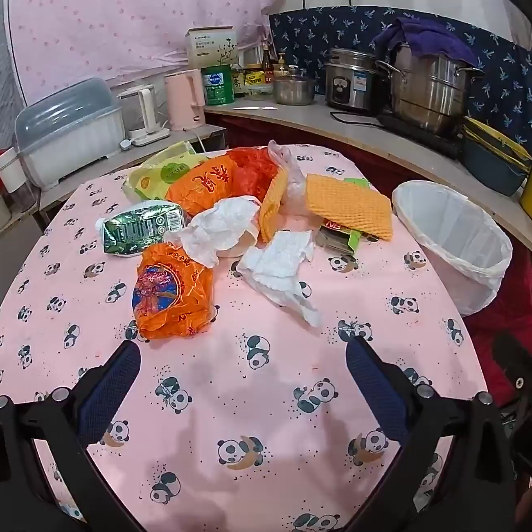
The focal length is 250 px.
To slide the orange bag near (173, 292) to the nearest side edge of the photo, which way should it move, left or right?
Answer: Left.
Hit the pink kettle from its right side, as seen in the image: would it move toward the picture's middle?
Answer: No.
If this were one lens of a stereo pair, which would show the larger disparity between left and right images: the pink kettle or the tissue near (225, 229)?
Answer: The tissue.
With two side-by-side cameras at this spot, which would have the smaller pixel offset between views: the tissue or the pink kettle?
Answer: The pink kettle.
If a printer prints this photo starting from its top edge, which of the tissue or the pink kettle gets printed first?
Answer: The pink kettle.
